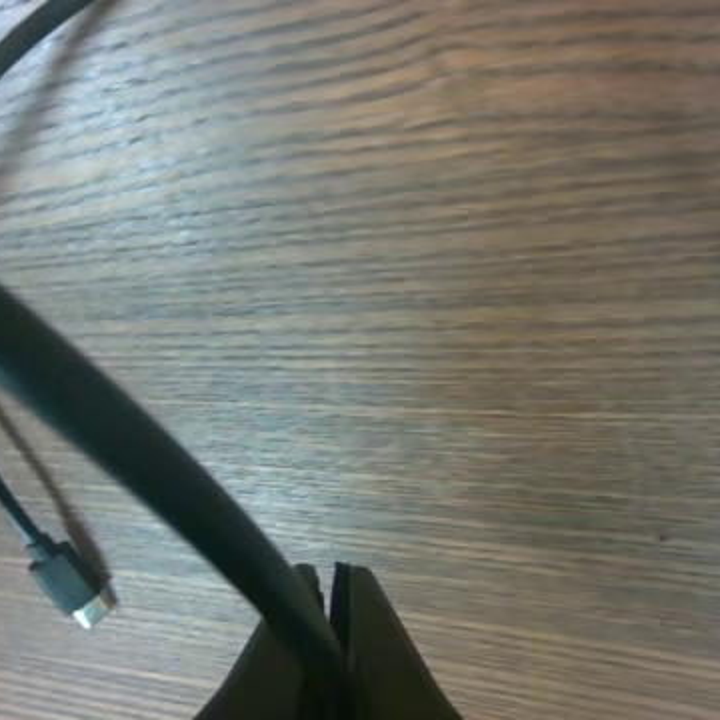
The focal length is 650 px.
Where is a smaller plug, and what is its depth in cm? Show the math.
Position in the image: (71, 583)
Edge pixels: (36, 540), (101, 619)
Span in pixels = √((101 − 36)² + (619 − 540)²) = 102 px
True span ≈ 2.6 cm
Depth = focal length × true span ÷ span in pixels = 650 × 2.6 ÷ 102 = 16.6 cm
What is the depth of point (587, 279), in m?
0.094
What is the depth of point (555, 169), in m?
0.089
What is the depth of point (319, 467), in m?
0.124
